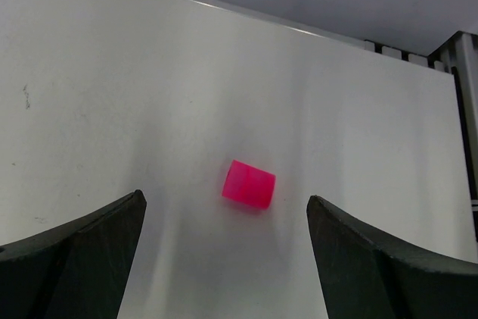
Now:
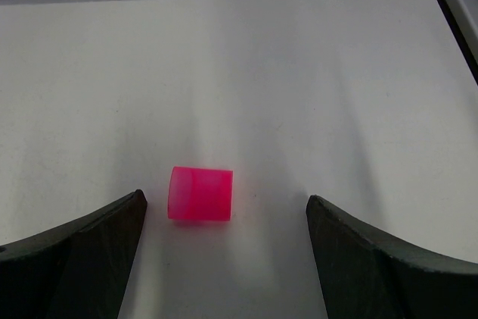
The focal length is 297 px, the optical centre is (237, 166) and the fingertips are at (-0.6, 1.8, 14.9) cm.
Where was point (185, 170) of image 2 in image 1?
[242, 165]
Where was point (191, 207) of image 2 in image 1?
[242, 192]
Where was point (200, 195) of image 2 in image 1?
[250, 186]
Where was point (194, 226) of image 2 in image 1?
[237, 208]
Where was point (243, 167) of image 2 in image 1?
[284, 175]
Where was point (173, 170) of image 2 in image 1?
[233, 162]
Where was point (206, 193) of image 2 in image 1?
[254, 186]
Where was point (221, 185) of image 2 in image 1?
[266, 183]
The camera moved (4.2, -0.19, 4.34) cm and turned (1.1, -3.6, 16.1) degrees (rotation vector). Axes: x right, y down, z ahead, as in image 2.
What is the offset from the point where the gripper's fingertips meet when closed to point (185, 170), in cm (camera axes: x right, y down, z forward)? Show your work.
Match in image 1: (242, 165)
Lens distortion: small
Without the rotation = (242, 165) rotated by (-1.1, 3.6, -16.1) degrees = (261, 167)
Disparity in x = 261 - 185 = 76 px
Pixels from centre = 261 - 237 = 24 px
Depth = (focal length * move right - pixels from centre * move ahead) / disparity = (297 * 4.2 - 24 * 4.34) / 76 = (1247.4 - 104.16) / 76 = 1143.24 / 76 = 15.0 cm
Right of the camera = (x - centre x) * depth / focal length = (185 - 237) * 15.0 / 297 = -2.6 cm
Down from the camera = (y - centre y) * depth / focal length = (170 - 166) * 15.0 / 297 = 0.2 cm
Offset = (right, down, depth) - fingertips = (-2.6, 0.2, 15.0) - (-0.6, 1.8, 14.9) = (-2.0, -1.6, 0.1) cm
Between the fingers? maybe
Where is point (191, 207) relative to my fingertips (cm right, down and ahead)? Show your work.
Match in image 1: (242, 192)
Lens distortion: small
Without the rotation = (242, 192) rotated by (-1.1, 3.6, -16.1) degrees = (268, 193)
Disparity in x = 268 - 191 = 77 px
Pixels from centre = 268 - 237 = 31 px
Depth = (focal length * move right - pixels from centre * move ahead) / disparity = (297 * 4.2 - 31 * 4.34) / 77 = (1247.4 - 134.54) / 77 = 1112.86 / 77 = 14.5 cm
Right of the camera = (x - centre x) * depth / focal length = (191 - 237) * 14.5 / 297 = -2.2 cm
Down from the camera = (y - centre y) * depth / focal length = (207 - 166) * 14.5 / 297 = 2.0 cm
Offset = (right, down, depth) - fingertips = (-2.2, 2.0, 14.5) - (-0.6, 1.8, 14.9) = (-1.6, 0.2, -0.4) cm
Between the fingers? yes
